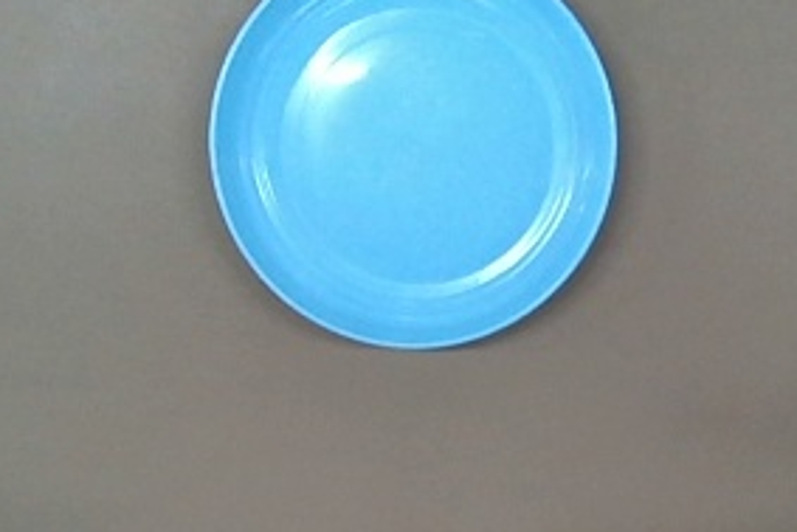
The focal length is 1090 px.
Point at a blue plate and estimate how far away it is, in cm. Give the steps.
Position in the image: (415, 128)
Opposite edges: (212, 142), (615, 142)
Size in the image = 615 - 212 = 403 px
Actual size ~ 19.9 cm
Depth = focal length * actual size / size in the image = 1090 * 19.9 / 403 = 53.8 cm
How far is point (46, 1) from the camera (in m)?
0.548
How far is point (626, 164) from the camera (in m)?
0.551
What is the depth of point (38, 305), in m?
0.578
